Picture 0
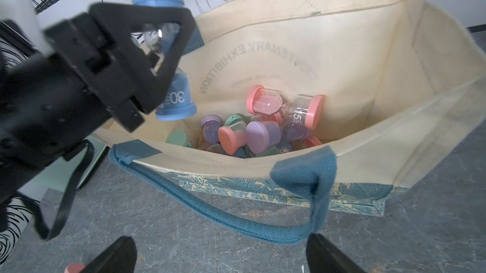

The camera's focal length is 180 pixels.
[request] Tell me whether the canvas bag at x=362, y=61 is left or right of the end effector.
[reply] Right.
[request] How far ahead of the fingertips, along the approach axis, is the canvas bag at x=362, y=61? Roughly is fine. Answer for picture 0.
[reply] 14 centimetres.
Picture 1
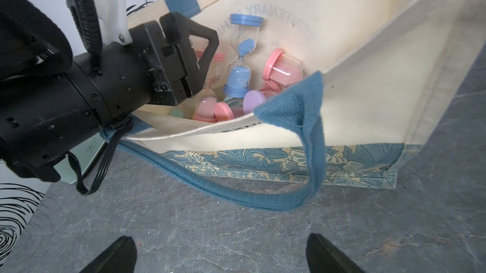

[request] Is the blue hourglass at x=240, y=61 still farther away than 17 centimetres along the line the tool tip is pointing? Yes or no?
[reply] Yes.
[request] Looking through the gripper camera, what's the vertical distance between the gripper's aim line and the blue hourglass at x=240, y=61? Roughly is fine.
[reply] Up 6 centimetres.
